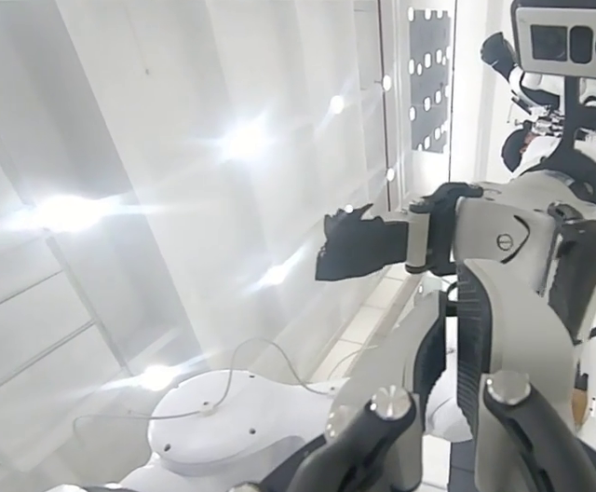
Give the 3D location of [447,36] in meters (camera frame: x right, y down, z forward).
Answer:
(2.363, -3.328, 6.518)

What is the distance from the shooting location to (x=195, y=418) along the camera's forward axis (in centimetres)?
45.1

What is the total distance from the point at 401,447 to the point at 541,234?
0.13 meters

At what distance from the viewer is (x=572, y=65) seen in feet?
0.55

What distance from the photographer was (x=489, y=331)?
0.302 feet

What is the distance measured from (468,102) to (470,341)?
7441mm

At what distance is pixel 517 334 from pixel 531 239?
0.10 metres

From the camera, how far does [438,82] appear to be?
268.01 inches

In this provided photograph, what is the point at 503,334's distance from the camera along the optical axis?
89mm

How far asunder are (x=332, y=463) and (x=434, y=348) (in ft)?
0.14

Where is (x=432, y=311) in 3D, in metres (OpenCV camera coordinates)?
(0.037, 0.018, 0.109)

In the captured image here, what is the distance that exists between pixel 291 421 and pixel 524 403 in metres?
0.42

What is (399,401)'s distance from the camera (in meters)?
0.08

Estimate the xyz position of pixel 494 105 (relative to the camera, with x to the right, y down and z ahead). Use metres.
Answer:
(3.132, -2.318, 6.346)

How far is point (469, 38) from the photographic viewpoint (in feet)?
20.63

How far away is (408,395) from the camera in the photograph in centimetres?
8.3

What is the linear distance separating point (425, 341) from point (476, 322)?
0.01m

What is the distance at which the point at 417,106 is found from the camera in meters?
7.11
